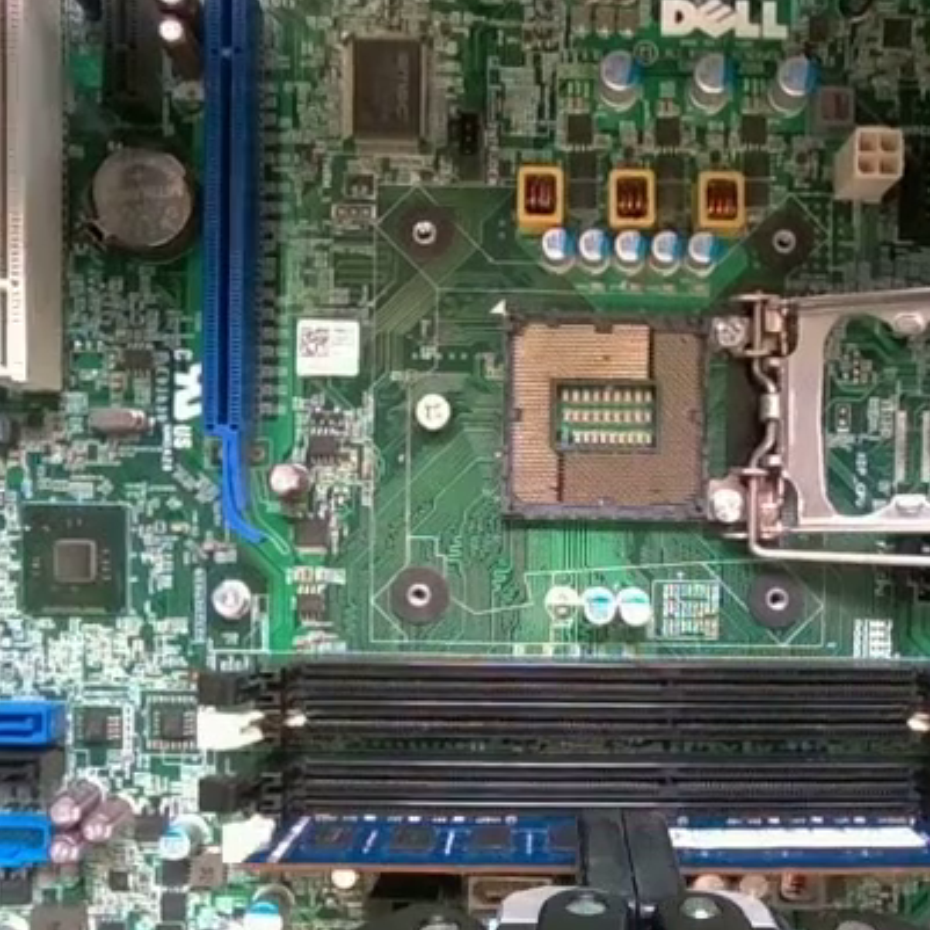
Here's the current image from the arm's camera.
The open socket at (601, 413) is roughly 4.0 cm across.
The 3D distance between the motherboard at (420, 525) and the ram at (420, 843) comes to 6.4 cm.
